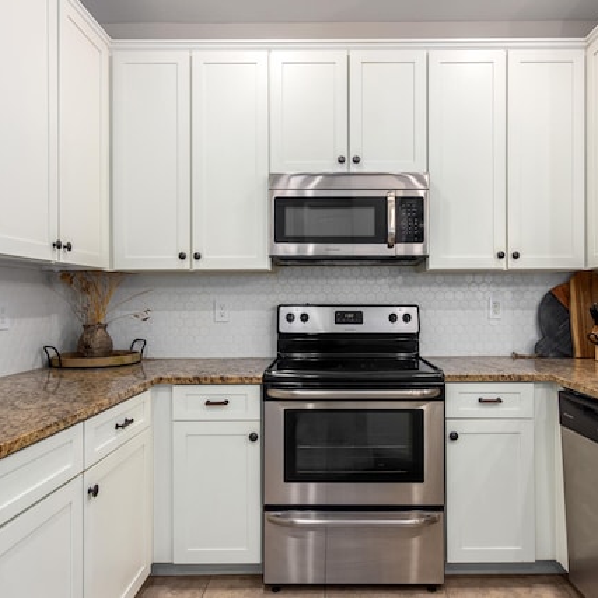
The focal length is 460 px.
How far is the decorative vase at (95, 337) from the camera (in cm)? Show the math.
Opposite edges: (77, 344), (113, 344)
Real span ≈ 17.5 cm
Apparent span = 113 - 77 = 36 px
Distance from the camera = focal length × real span / apparent span = 460 × 17.5 / 36 = 223.6 cm
